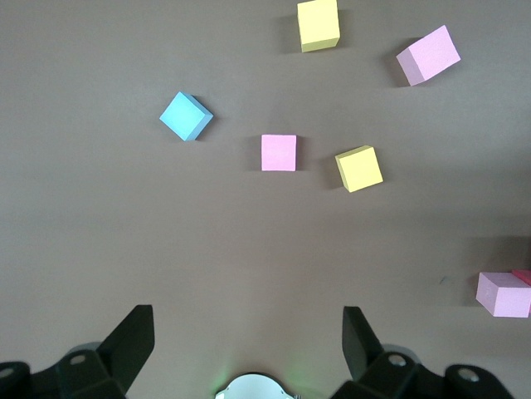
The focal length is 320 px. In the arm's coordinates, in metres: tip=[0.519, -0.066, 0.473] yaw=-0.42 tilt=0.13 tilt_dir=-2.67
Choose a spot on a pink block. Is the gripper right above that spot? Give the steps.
Pink block: pixel (279, 149)
Spot straight below the gripper: (283, 187)
Gap right in the image ≈ -0.005 m
Gap up in the image ≈ 0.077 m
Image right, in the arm's axes = (cos(yaw), sin(yaw)) = (cos(-0.42), sin(-0.42)) = (0.913, -0.408)
Image up, in the arm's axes = (-sin(yaw), cos(yaw)) = (0.408, 0.913)
Move = gap right × image right + gap up × image up = -0.005 × (0.913, -0.408) + 0.077 × (0.408, 0.913) = (0.027, 0.072) m
New position = tip + move = (0.519, -0.066) + (0.027, 0.072) = (0.546, 0.006) m
Length of the move = √(0.027² + 0.072²) = 0.077 m
Lined up (within 0.02 m)? 0.077 ≥ 0.02, so no
